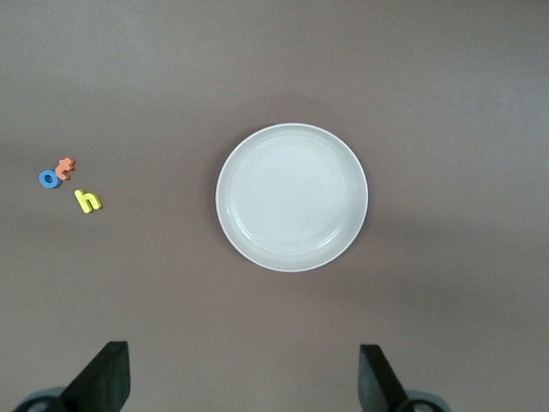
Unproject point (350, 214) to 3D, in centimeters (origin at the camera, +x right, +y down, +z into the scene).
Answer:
(10.2, 1.1, 52.9)

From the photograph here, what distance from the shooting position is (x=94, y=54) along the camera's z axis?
0.495 meters

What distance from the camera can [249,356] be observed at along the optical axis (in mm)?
590

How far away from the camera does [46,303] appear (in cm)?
57.1

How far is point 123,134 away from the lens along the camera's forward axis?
51.8 centimetres

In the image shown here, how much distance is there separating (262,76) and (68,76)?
0.250m

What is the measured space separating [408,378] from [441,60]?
0.461 metres

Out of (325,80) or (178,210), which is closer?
(325,80)

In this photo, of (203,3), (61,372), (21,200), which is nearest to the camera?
(203,3)

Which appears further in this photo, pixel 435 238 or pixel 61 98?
pixel 435 238

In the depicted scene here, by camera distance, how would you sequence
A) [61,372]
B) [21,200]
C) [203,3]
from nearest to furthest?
[203,3] < [21,200] < [61,372]

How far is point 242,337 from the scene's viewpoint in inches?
22.95

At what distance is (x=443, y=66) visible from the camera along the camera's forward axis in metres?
0.500

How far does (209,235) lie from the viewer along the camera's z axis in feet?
1.800

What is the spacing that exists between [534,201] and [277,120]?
1.220 feet

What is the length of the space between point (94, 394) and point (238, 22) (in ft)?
1.531

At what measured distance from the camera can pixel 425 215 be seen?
1.779ft

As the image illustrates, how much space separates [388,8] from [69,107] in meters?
0.428

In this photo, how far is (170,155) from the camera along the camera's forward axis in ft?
1.719

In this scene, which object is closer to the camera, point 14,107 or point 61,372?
point 14,107

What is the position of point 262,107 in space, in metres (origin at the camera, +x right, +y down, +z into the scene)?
(-0.016, -0.127, 0.510)

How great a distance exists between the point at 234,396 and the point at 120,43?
1.744 feet

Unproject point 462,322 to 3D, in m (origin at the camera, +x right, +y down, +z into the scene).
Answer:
(0.280, 0.173, 0.577)
